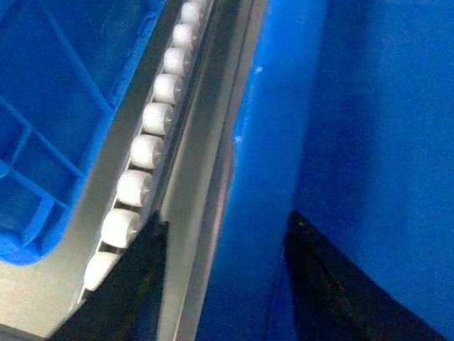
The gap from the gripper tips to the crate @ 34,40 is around 18.6 cm.
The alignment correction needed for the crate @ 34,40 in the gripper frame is 11.1 cm left and 2.1 cm up.
